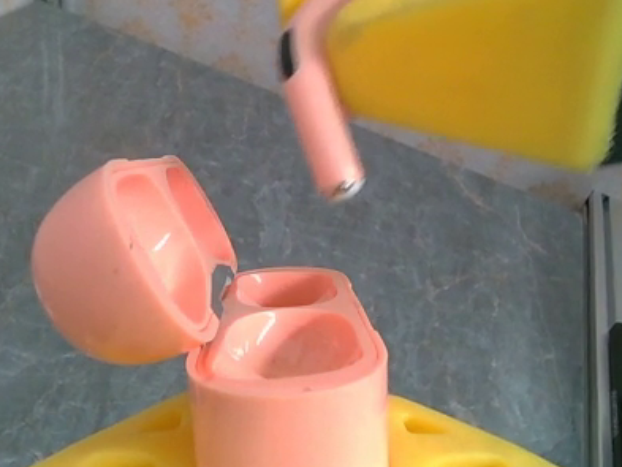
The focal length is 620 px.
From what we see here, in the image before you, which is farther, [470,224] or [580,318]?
[470,224]

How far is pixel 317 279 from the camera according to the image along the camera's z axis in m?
0.089

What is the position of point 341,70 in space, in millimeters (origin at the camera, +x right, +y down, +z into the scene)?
(4, -23, 85)

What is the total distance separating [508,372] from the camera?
0.497 meters

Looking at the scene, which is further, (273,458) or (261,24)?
(261,24)

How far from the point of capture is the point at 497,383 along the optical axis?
1.596 ft

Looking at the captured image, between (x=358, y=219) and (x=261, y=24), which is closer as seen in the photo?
(x=358, y=219)

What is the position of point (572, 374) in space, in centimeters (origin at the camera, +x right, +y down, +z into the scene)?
(20.9, 11.3, 51.2)

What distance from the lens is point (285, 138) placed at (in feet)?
2.161

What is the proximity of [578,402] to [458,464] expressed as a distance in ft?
1.551

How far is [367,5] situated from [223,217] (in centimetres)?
47.5

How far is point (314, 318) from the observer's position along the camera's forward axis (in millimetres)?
72

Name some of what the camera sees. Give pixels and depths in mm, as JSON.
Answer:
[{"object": "salmon earbud", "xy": [323, 121], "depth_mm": 82}, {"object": "salmon charging case", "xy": [279, 406], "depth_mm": 57}]

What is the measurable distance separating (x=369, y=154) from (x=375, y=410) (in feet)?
2.047

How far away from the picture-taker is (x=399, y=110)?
88 millimetres

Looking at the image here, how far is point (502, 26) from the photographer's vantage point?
0.243 ft

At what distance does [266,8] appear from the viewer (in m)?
0.724
